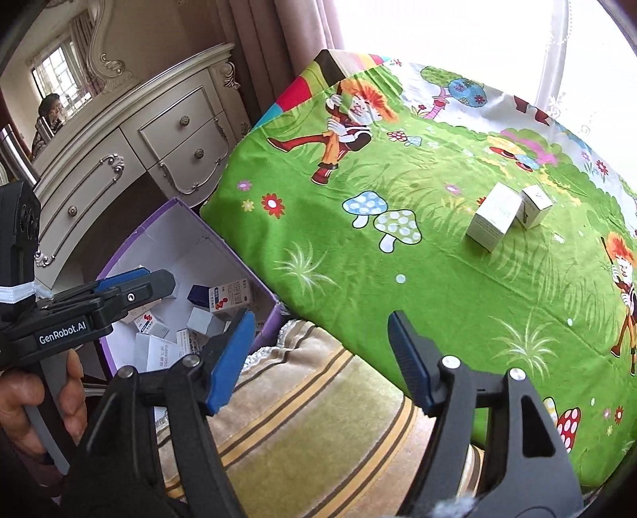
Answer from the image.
Operator: Tell me the distance between the spot at pixel (339,37) and the spot at pixel (321,225).
[1] 56.7 centimeters [2] 26.5 centimeters [3] 38.7 centimeters
Robot: [1] 56.7 centimeters
Operator: By how much does the camera's distance to the spot at pixel (372,350) exceed its distance to the spot at pixel (450,382)?
[1] 13.9 centimeters [2] 27.2 centimeters
Robot: [1] 13.9 centimeters
Operator: Tell me whether the spot at pixel (288,124) is closer to the camera than the spot at pixel (517,219).
[1] Yes [2] No
Robot: [2] No
Operator: How far away does the spot at pixel (339,37) sit from the point where this was shot?
[1] 30.6 centimeters [2] 72.8 centimeters [3] 19.9 centimeters [4] 47.2 centimeters
Robot: [4] 47.2 centimeters
Operator: Depth estimate for the spot at pixel (321,225), please.
[1] 50.5 centimeters [2] 28.5 centimeters
Robot: [2] 28.5 centimeters
